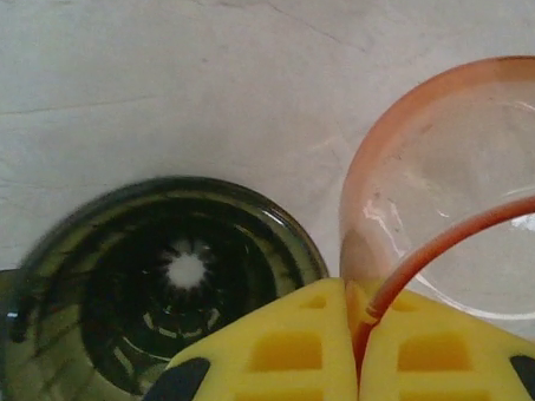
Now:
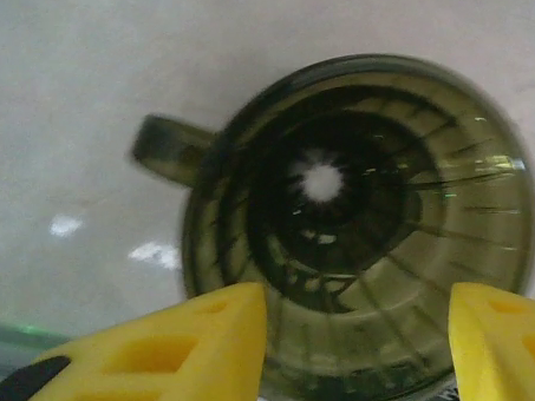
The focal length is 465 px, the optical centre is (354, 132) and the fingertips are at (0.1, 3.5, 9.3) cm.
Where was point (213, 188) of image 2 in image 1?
[22, 329]
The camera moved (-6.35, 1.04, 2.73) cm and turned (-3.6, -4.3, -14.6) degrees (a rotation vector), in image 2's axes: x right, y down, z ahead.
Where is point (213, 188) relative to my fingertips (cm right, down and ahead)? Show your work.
In image 1: (22, 329)
Lens distortion: small
With the camera's turn undone = (22, 329) rotated by (3.6, 4.3, 14.6) degrees = (45, 208)
Disparity in x = 45 - 213 = -168 px
Pixels from centre = 45 - 354 = -309 px
Depth = (focal length * move right - pixels from centre * move ahead) / disparity = (465 * (-6.35) - (-309) * 2.73) / (-168) = (-2952.75 - (-843.57)) / (-168) = -2109.18 / (-168) = 12.6 cm
Right of the camera = (x - centre x) * depth / focal length = (213 - 354) * 12.6 / 465 = -3.8 cm
Down from the camera = (y - centre y) * depth / focal length = (188 - 132) * 12.6 / 465 = 1.5 cm
Offset = (right, down, depth) - fingertips = (-3.8, 1.5, 12.6) - (0.1, 3.5, 9.3) = (-3.9, -2.0, 3.3) cm
Is that point where the fingertips would close? no
